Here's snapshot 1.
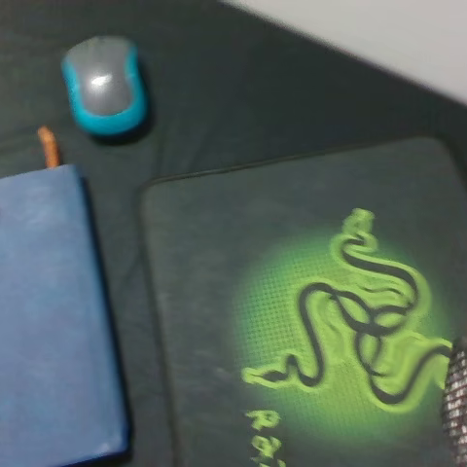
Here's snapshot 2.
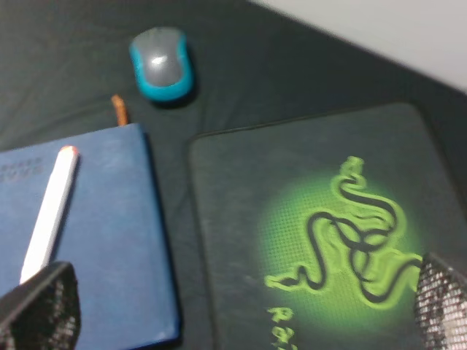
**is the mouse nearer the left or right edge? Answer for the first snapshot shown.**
left

